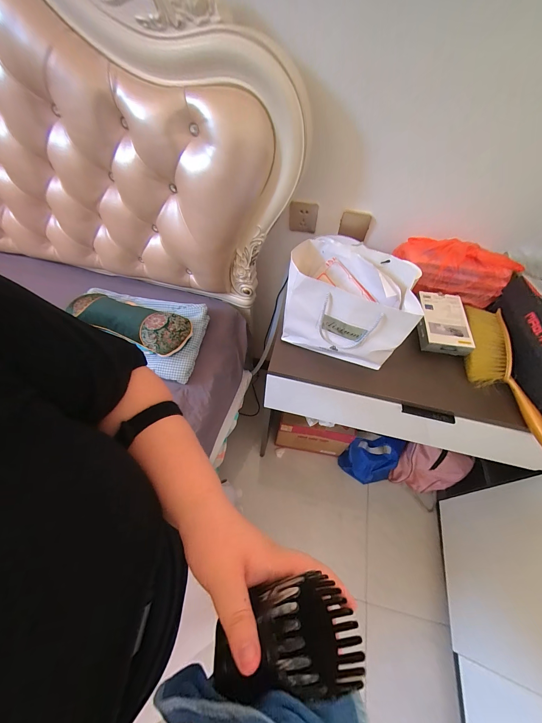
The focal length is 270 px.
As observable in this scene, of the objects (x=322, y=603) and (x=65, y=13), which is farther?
(x=65, y=13)

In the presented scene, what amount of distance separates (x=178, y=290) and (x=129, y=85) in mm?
574

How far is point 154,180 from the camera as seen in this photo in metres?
0.684

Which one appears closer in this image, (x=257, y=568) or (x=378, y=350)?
(x=257, y=568)

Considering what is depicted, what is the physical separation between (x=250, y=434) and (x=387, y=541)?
2.581 feet

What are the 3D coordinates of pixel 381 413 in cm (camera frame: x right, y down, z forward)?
(27.5, 13.1, 66.9)

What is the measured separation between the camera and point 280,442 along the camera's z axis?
123.1cm

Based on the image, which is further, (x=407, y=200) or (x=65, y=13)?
(x=407, y=200)

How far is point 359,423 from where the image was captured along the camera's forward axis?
736 millimetres

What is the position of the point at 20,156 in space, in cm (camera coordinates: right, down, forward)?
(-66.1, -54.0, 70.5)

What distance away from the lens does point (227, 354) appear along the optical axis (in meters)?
0.963

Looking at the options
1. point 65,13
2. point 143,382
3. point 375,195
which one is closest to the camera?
point 143,382

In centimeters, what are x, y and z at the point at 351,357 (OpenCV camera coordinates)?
(19.3, -1.1, 64.0)

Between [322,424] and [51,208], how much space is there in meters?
1.161

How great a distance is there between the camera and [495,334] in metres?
0.673

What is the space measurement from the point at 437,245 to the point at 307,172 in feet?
1.368

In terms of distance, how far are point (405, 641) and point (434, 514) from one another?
458 millimetres

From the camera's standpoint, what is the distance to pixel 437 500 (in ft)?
3.823

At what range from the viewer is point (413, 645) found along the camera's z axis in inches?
37.62

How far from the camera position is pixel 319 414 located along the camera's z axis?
759mm

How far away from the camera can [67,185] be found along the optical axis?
749 mm

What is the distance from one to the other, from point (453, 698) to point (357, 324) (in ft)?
4.177

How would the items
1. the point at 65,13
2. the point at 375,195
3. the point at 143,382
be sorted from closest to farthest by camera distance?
the point at 143,382, the point at 65,13, the point at 375,195
